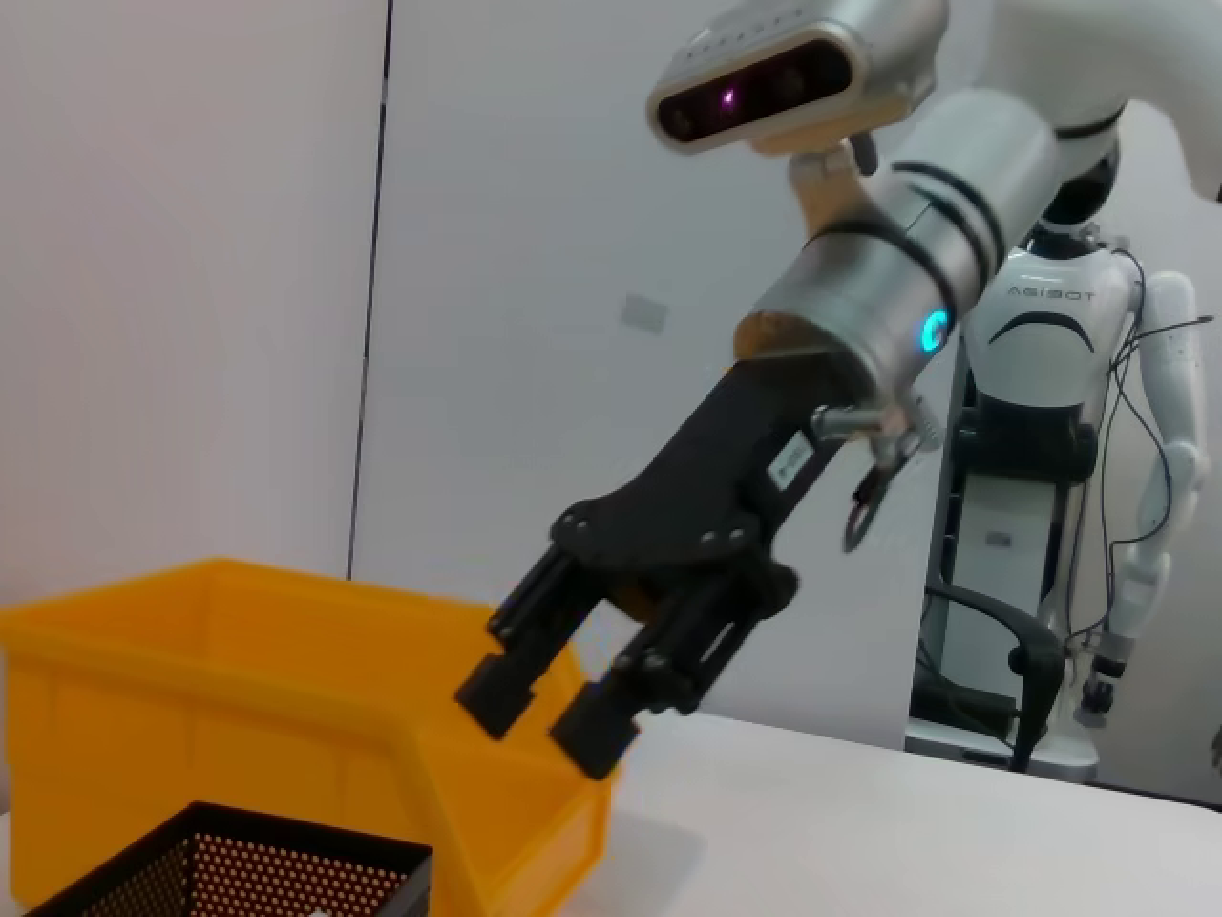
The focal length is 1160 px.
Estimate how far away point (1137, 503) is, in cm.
243.5
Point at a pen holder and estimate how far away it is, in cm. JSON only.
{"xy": [231, 870], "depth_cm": 32.2}
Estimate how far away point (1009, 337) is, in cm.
221.0
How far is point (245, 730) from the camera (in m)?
0.405
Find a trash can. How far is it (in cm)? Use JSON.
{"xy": [251, 652], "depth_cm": 54.7}
